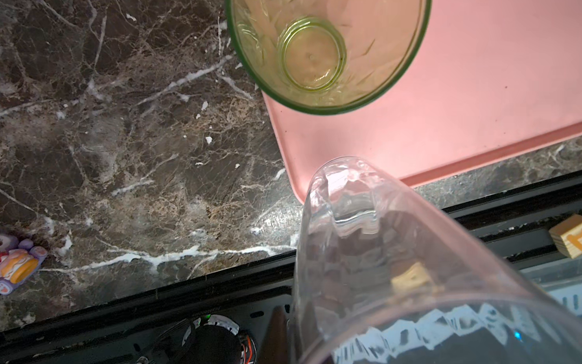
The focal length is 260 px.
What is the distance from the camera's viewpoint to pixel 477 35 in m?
0.230

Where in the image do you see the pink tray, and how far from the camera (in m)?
(535, 62), 0.235 m

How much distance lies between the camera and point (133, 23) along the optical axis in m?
0.236

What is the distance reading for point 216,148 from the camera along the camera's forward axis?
10.40 inches

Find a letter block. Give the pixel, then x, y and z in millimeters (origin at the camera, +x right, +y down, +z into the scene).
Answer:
(574, 240), at (281, 53, 265)

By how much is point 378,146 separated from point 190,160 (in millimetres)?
187

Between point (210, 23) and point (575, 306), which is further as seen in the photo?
point (575, 306)

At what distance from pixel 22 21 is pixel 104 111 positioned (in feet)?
0.329

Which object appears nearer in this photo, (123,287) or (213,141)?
(213,141)

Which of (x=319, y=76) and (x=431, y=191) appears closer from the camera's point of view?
(x=319, y=76)

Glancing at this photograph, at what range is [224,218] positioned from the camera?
0.282 meters

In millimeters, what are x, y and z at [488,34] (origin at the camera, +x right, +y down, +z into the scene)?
(176, -124, 230)

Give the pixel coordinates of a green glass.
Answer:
(326,21)

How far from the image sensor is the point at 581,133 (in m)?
0.238

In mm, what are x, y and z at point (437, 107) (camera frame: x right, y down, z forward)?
(138, -66, 246)

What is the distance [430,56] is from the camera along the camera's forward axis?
0.773 ft

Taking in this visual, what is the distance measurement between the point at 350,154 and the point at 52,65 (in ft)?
0.967

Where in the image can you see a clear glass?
[392, 266]

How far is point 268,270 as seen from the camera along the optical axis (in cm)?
29.7

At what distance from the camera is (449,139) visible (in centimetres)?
25.4

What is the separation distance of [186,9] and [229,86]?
7.2cm
